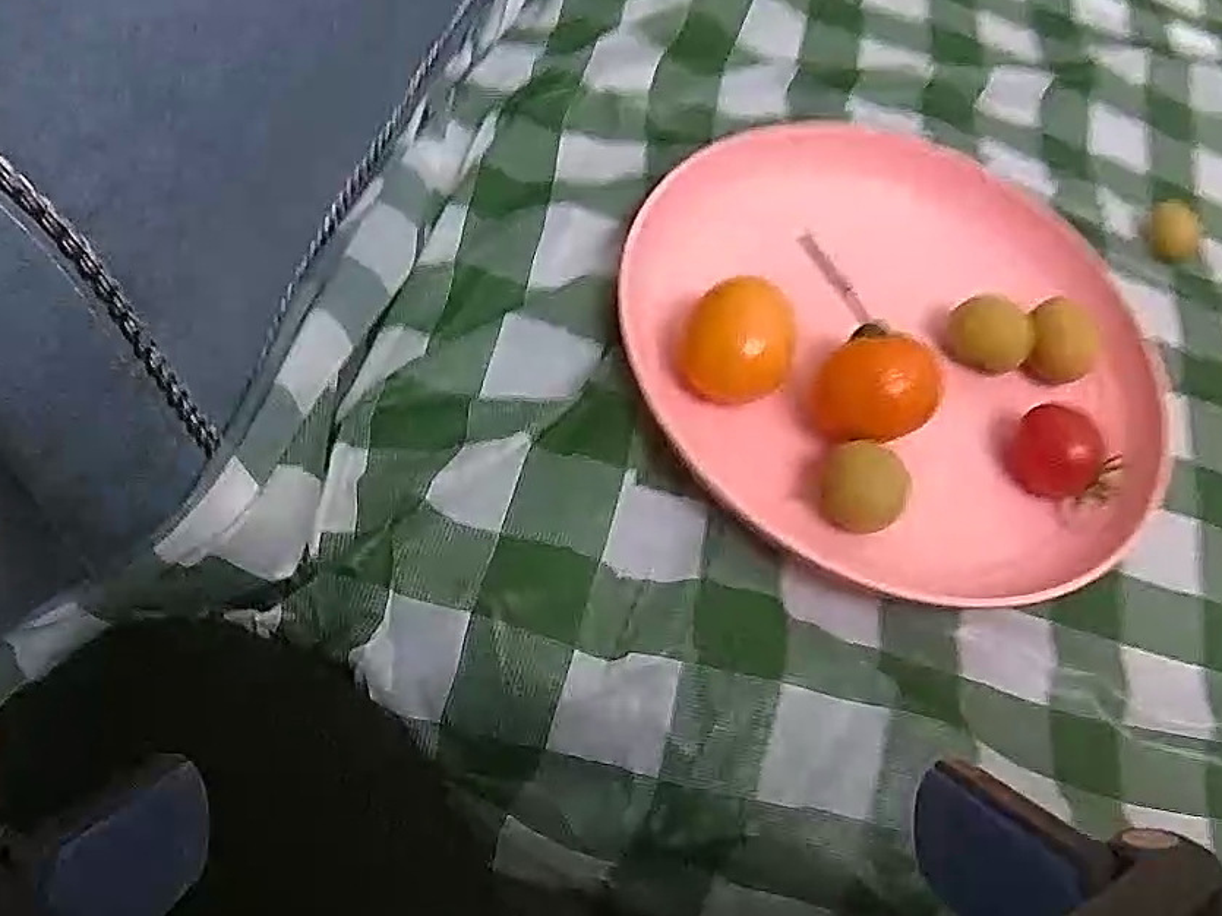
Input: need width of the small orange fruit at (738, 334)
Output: 3.5cm
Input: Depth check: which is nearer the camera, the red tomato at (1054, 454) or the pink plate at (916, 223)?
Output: the red tomato
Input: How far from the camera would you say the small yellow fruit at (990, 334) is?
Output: 35.9cm
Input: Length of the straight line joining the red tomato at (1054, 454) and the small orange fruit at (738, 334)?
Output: 11.4cm
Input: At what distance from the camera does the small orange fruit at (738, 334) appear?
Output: 33.1cm
